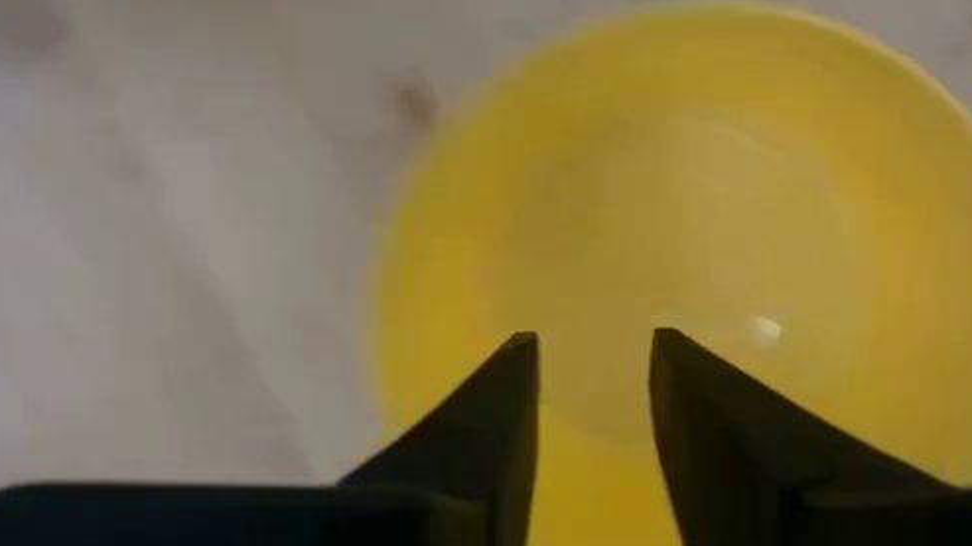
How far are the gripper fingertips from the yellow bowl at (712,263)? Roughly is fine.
6 cm
